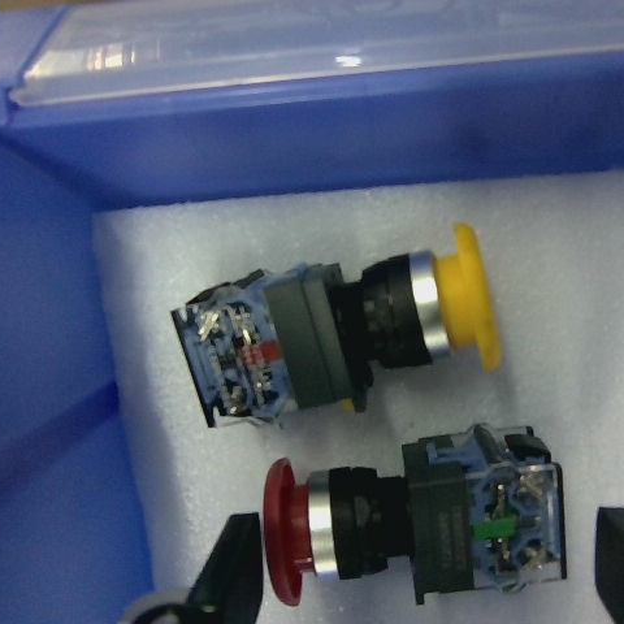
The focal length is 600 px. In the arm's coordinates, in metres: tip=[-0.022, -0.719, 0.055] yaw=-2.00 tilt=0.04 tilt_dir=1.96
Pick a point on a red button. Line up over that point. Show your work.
Red button: at (414, 533)
Where the gripper would land: (424, 530)
Gap right in the picture ≈ -0.003 m
Gap up in the picture ≈ 0.001 m
Picture right, in the arm's axes = (cos(yaw), sin(yaw)) = (cos(-2.00), sin(-2.00)) = (-0.416, -0.909)
Picture up, in the arm's axes = (-sin(yaw), cos(yaw)) = (0.909, -0.416)
Move = gap right × picture right + gap up × picture up = -0.003 × (-0.416, -0.909) + 0.001 × (0.909, -0.416) = (0.002, 0.002) m
New position = tip + move = (-0.022, -0.719) + (0.002, 0.002) = (-0.020, -0.717) m
Length of the move = √(0.002² + 0.002²) = 0.003 m
Lined up before the move (within 0.02 m)? 0.003 < 0.02, so yes
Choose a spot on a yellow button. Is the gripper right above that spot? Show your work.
Yellow button: at (337, 338)
Where the gripper would land: (424, 530)
Gap right in the picture ≈ -0.021 m
Gap up in the picture ≈ 0.053 m
Picture right, in the arm's axes = (cos(yaw), sin(yaw)) = (cos(-2.00), sin(-2.00)) = (-0.416, -0.909)
Picture up, in the arm's axes = (-sin(yaw), cos(yaw)) = (0.909, -0.416)
Move = gap right × picture right + gap up × picture up = -0.021 × (-0.416, -0.909) + 0.053 × (0.909, -0.416) = (0.057, -0.003) m
New position = tip + move = (-0.022, -0.719) + (0.057, -0.003) = (0.035, -0.722) m
Length of the move = √(0.057² + (-0.003)²) = 0.057 m
Lined up (within 0.02 m)? 0.057 ≥ 0.02, so no
